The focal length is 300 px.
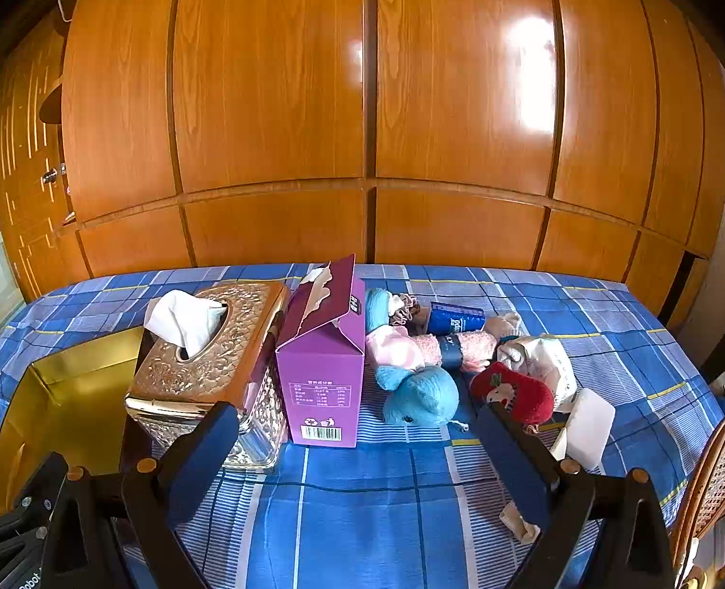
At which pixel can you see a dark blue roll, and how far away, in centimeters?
(454,319), 35.0 centimeters

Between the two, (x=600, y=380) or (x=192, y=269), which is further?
(x=192, y=269)

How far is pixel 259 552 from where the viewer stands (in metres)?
0.149

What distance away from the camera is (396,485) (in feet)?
0.694

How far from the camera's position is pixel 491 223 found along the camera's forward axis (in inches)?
21.72

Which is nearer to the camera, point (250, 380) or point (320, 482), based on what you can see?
point (250, 380)

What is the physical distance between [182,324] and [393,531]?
235 millimetres

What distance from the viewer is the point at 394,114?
44.7cm

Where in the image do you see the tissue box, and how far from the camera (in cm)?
(210,354), 19.9 cm

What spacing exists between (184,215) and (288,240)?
24.0 cm

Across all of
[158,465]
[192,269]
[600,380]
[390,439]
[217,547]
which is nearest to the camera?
[158,465]

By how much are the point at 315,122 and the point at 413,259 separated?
328 millimetres

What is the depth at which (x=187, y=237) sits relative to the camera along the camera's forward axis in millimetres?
550

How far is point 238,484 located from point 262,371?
11.3 cm

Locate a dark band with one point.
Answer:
(451, 352)

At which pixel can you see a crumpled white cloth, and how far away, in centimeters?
(540,360), 28.2 centimeters

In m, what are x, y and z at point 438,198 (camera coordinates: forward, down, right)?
(0.529, -0.183, 0.143)

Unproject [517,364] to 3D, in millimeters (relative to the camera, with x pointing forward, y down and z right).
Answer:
(304, 79, 181)

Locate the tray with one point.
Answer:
(72, 365)

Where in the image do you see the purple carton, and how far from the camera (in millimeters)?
(323,365), 193 millimeters

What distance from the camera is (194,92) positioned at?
392 millimetres

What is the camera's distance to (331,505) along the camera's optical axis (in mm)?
193

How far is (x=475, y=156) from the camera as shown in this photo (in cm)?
48.3
